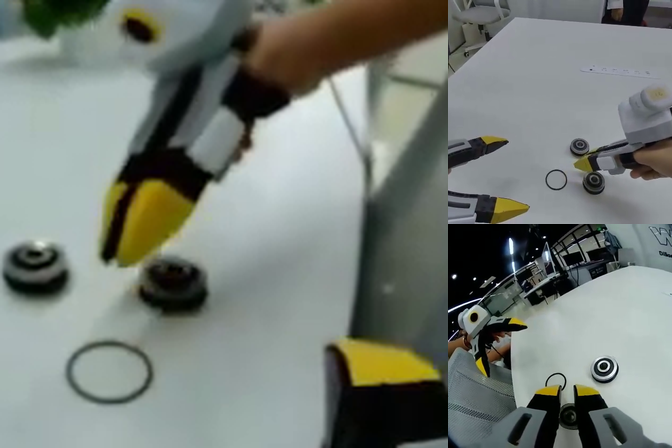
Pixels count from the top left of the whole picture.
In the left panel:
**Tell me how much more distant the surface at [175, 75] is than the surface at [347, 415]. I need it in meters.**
0.188 m

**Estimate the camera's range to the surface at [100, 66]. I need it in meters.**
0.912 m

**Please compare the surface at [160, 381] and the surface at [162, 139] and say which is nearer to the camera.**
The surface at [160, 381]

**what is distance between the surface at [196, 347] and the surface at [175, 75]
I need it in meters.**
0.169 m

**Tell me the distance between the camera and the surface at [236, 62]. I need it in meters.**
0.241 m

